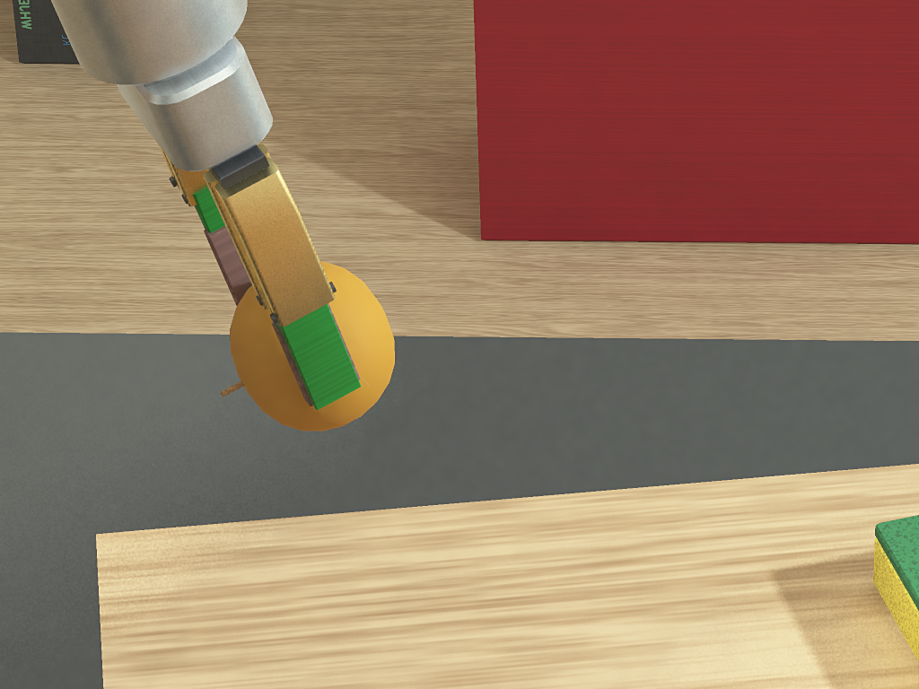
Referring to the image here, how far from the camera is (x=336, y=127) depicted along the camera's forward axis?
366.9 cm

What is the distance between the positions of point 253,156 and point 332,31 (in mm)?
2163

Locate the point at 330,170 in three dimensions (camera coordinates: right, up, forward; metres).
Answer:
(-0.110, 0.150, 3.617)

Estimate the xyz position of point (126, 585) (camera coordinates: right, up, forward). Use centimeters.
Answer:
(-14.7, -10.6, 186.1)

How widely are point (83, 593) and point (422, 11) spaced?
2.008 meters

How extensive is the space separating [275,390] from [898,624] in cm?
29.6

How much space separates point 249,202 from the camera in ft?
5.379

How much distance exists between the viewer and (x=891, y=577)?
1.817 metres

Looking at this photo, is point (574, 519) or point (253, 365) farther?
point (574, 519)

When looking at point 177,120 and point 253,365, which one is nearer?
point 177,120

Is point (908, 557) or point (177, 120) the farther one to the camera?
point (908, 557)

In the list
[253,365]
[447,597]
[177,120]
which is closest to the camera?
[177,120]

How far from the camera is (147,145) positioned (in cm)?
365.5

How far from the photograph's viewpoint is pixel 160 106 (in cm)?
162.2

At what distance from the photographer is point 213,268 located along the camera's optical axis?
350.4 cm

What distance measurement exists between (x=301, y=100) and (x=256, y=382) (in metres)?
1.980

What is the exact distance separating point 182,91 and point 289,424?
190 mm

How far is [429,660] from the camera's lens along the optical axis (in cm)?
181.4

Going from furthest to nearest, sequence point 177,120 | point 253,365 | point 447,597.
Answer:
point 447,597
point 253,365
point 177,120

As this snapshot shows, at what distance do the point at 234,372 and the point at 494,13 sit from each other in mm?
1435

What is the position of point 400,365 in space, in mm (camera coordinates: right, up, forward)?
(-28, -10, 1986)

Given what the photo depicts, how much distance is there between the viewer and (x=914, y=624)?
179.6 centimetres

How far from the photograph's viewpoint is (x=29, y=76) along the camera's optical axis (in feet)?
12.301
